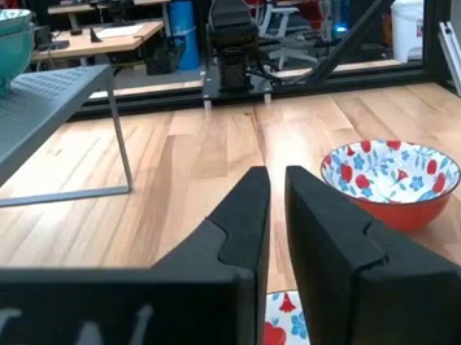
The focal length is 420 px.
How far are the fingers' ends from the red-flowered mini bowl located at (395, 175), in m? 0.351 m
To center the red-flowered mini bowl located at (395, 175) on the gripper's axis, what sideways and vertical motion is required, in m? right 0.146 m, down 0.147 m
